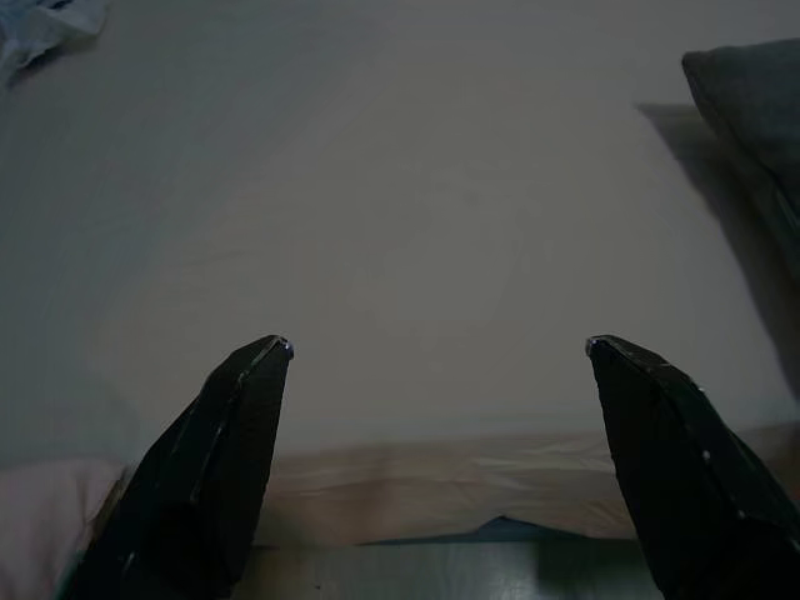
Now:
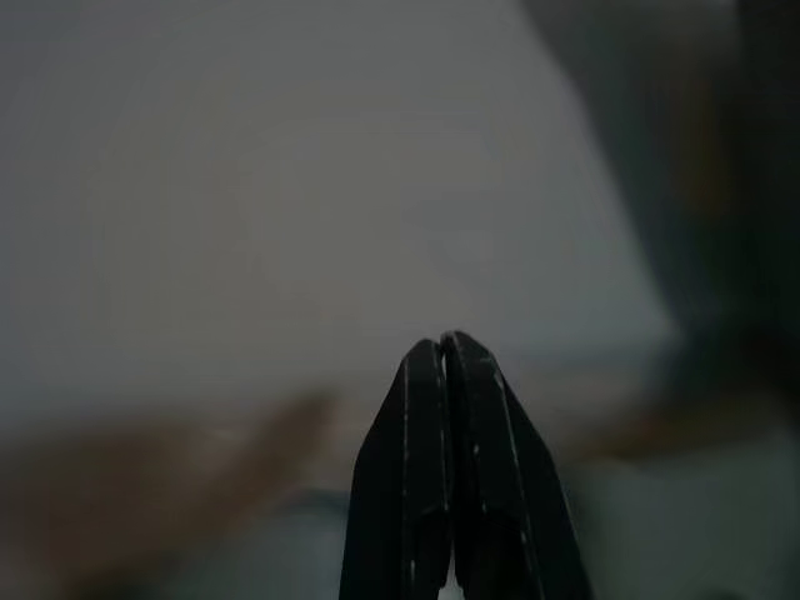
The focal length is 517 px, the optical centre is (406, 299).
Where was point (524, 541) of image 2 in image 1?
on the gripper
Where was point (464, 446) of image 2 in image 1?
on the gripper
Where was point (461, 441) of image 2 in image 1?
on the gripper
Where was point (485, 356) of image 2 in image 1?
on the gripper
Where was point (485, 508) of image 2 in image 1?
on the gripper
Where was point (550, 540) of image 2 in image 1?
on the gripper
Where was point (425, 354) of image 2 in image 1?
on the gripper
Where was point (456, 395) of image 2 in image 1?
on the gripper
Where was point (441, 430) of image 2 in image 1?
on the gripper
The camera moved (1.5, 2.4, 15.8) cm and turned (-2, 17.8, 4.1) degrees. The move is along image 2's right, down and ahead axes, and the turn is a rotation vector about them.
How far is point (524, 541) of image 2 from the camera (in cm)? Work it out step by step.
Same point in image 1: it moves with the camera, so can't triangulate
Estimated depth ~ 6.3 cm
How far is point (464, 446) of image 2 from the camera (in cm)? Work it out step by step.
Same point in image 1: it moves with the camera, so can't triangulate
Estimated depth ~ 7.7 cm
